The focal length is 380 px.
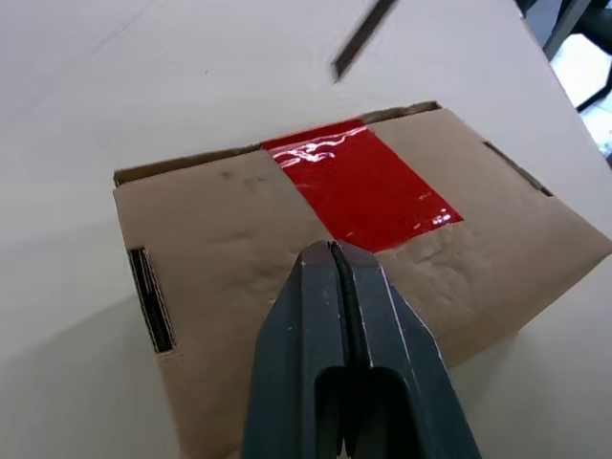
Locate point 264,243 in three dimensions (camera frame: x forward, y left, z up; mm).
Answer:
(106, 12, -3)

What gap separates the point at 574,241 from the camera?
0.395 ft

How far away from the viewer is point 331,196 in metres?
0.122

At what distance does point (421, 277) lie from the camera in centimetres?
10.5

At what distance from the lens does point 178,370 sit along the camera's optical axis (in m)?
0.081

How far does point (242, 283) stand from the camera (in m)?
0.097

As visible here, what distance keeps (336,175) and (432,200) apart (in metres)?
0.033

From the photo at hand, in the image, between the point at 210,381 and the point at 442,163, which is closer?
the point at 210,381

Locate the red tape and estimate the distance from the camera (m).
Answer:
(360, 186), 0.126 m

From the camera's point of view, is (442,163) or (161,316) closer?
(161,316)

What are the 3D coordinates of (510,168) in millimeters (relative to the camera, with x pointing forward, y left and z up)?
(140, -77, 23)

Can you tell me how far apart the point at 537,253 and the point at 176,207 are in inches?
4.39

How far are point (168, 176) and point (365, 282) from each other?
0.077 meters

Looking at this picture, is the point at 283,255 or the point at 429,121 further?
the point at 429,121

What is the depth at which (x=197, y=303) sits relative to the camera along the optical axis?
92 millimetres

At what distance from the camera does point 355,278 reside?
0.072 metres

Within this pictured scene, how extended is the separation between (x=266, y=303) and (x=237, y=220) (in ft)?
0.097

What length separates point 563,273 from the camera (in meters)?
0.114
